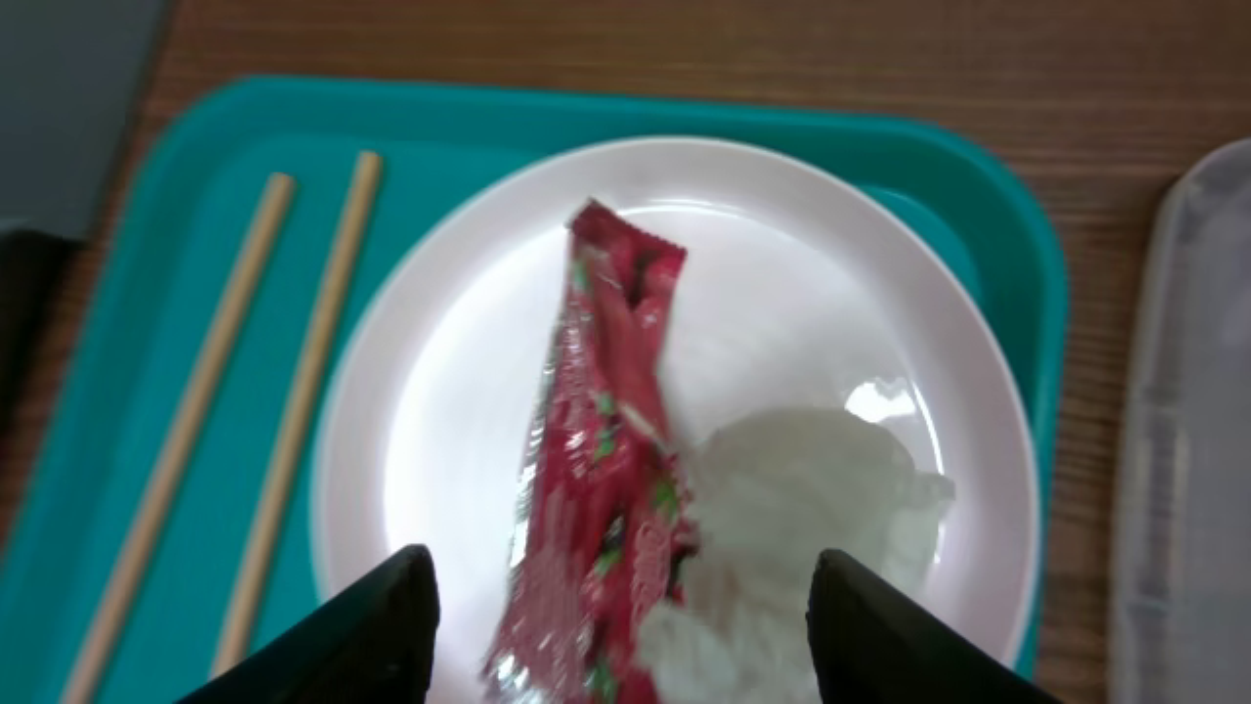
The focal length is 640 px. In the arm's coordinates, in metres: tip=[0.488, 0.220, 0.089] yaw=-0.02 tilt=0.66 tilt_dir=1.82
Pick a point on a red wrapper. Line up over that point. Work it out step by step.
Red wrapper: pixel (601, 530)
Where the gripper would land: (669, 546)
Gap right in the picture ≈ -0.016 m
Gap up in the picture ≈ 0.004 m
Picture right, in the arm's axes = (cos(yaw), sin(yaw)) = (cos(-0.02), sin(-0.02)) = (1.000, -0.020)
Picture up, in the arm's axes = (-sin(yaw), cos(yaw)) = (0.020, 1.000)
Move = gap right × picture right + gap up × picture up = -0.016 × (1.000, -0.020) + 0.004 × (0.020, 1.000) = (-0.016, 0.004) m
Target = tip + move = (0.488, 0.220) + (-0.016, 0.004) = (0.472, 0.224) m
Length of the move = √((-0.016)² + 0.004²) = 0.016 m
Already lined up (within 0.02 m)? 0.016 < 0.02, so yes
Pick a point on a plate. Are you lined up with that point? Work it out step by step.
Plate: pixel (827, 319)
Where the gripper would land: (669, 546)
Gap right in the picture ≈ 0.041 m
Gap up in the picture ≈ 0.058 m
Picture right, in the arm's axes = (cos(yaw), sin(yaw)) = (cos(-0.02), sin(-0.02)) = (1.000, -0.020)
Picture up, in the arm's axes = (-sin(yaw), cos(yaw)) = (0.020, 1.000)
Move = gap right × picture right + gap up × picture up = 0.041 × (1.000, -0.020) + 0.058 × (0.020, 1.000) = (0.042, 0.057) m
Target = tip + move = (0.488, 0.220) + (0.042, 0.057) = (0.530, 0.277) m
Length of the move = √(0.042² + 0.057²) = 0.071 m
Lined up (within 0.02 m)? 0.071 ≥ 0.02, so no
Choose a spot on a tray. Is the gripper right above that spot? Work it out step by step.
Tray: pixel (454, 135)
Where the gripper would land: (669, 546)
Gap right in the picture ≈ -0.077 m
Gap up in the picture ≈ 0.130 m
Picture right, in the arm's axes = (cos(yaw), sin(yaw)) = (cos(-0.02), sin(-0.02)) = (1.000, -0.020)
Picture up, in the arm's axes = (-sin(yaw), cos(yaw)) = (0.020, 1.000)
Move = gap right × picture right + gap up × picture up = -0.077 × (1.000, -0.020) + 0.130 × (0.020, 1.000) = (-0.074, 0.132) m
Target = tip + move = (0.488, 0.220) + (-0.074, 0.132) = (0.414, 0.352) m
Length of the move = √((-0.074)² + 0.132²) = 0.151 m
Lined up (within 0.02 m)? 0.151 ≥ 0.02, so no
